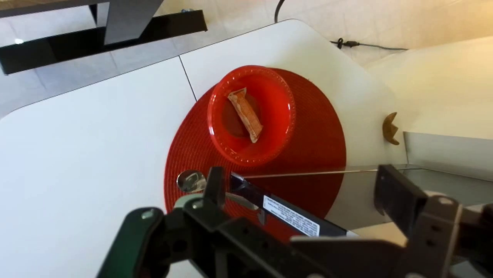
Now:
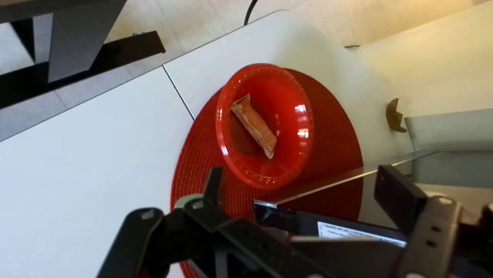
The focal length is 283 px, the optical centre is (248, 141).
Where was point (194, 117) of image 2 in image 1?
[197, 99]
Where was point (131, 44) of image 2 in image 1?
[177, 20]
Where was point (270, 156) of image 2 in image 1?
[254, 141]
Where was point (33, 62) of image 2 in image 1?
[95, 25]
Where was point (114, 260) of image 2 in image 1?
on the gripper
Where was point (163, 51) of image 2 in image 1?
[205, 29]
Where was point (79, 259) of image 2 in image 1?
[98, 182]
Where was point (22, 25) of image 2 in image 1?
out of view
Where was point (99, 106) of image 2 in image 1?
[128, 80]
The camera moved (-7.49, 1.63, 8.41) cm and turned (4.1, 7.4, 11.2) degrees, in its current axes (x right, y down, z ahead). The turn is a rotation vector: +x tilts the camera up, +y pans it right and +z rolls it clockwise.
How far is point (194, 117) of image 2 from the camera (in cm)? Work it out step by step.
In image 1: (197, 99)
Lens distortion: small
Corrected for the turn = (197, 99) rotated by (-4.1, -7.4, -11.2) degrees = (153, 133)
Shift in x = 153 - 194 = -41 px
Pixels from centre = 153 - 248 = -95 px
Depth = (focal length * move right - pixels from centre * move ahead) / shift = (283 * (-7.49) - (-95) * 8.41) / (-41) = (-2119.67 - (-798.95)) / (-41) = -1320.72 / (-41) = 32.2 cm
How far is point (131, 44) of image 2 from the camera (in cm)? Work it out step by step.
In image 1: (177, 20)
Lens distortion: small
Corrected for the turn = (177, 20) rotated by (-4.1, -7.4, -11.2) degrees = (118, 58)
Shift in y = 58 - 44 = 14 px
Pixels from centre = 58 - 141 = -83 px
Depth = (focal length * move down - pixels from centre * move ahead) / shift = (283 * 1.63 - (-83) * 8.41) / 14 = (461.29 - (-698.03)) / 14 = 1159.32 / 14 = 82.8 cm
